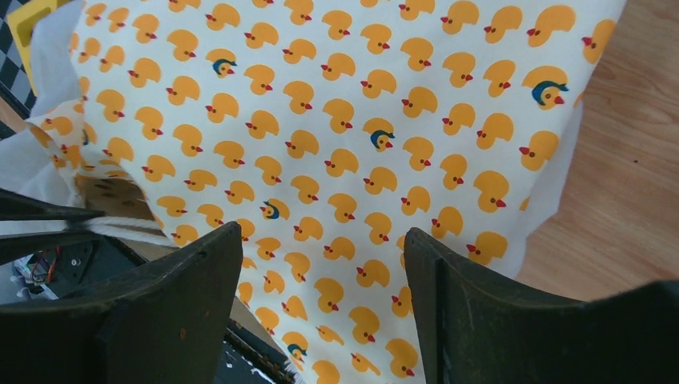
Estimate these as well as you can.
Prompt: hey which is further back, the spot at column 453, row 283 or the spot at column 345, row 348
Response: spot at column 345, row 348

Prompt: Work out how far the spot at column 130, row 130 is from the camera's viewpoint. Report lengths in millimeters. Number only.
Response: 176

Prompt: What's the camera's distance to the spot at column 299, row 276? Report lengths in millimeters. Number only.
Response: 179

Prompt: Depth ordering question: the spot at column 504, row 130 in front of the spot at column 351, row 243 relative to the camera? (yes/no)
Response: Yes

